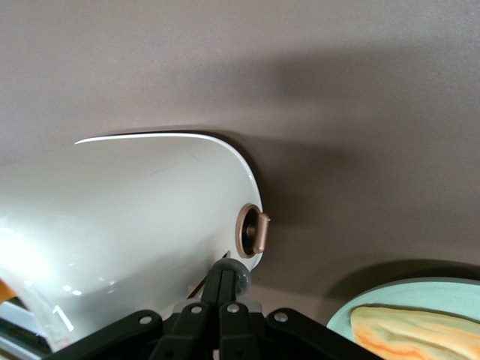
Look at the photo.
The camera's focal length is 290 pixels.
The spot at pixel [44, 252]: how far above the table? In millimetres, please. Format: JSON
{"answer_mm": 154}
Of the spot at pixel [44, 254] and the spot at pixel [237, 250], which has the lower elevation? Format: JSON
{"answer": "spot at pixel [237, 250]"}
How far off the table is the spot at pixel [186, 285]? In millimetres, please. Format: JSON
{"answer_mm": 115}
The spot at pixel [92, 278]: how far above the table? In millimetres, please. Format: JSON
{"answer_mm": 150}
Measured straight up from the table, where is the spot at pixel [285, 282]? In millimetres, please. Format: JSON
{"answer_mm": 0}
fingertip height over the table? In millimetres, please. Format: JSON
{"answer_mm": 101}
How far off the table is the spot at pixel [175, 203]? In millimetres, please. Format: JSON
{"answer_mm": 95}
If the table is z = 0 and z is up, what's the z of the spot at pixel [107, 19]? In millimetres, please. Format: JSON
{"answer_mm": 0}
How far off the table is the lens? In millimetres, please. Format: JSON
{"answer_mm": 206}
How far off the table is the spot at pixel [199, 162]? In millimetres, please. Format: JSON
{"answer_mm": 53}
